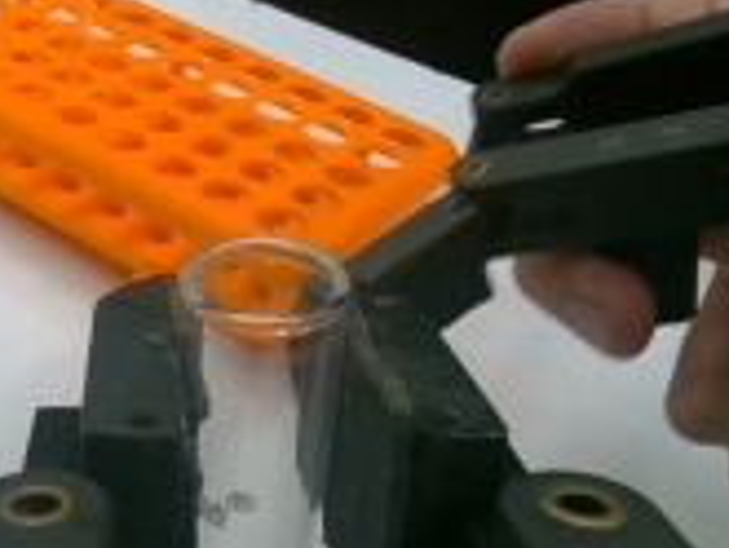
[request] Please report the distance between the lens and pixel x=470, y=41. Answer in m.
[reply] Roughly 1.18 m from the viewpoint.
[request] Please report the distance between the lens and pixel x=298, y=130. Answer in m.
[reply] Roughly 0.37 m from the viewpoint.
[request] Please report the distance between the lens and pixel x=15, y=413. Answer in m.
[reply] Roughly 0.28 m from the viewpoint.
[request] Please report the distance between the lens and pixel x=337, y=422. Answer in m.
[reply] Roughly 0.10 m from the viewpoint.
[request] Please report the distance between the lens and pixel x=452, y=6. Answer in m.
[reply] Roughly 1.17 m from the viewpoint.
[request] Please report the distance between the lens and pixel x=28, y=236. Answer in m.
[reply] Roughly 0.35 m from the viewpoint.
